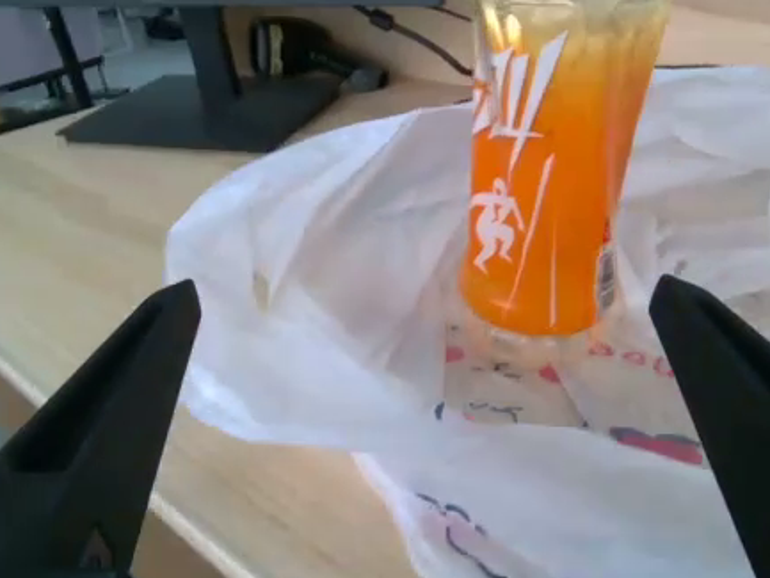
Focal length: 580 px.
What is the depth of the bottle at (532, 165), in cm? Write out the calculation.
Real span ≈ 5.8 cm
Endpoints: (472, 162), (624, 170)
Apparent span = sqrt((624 - 472)^2 + (170 - 162)^2) = 152 px
Depth = focal length * real span / apparent span = 580 * 5.8 / 152 = 22.1 cm
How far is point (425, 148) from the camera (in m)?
0.268
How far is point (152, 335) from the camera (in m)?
0.097
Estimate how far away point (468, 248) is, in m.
0.252
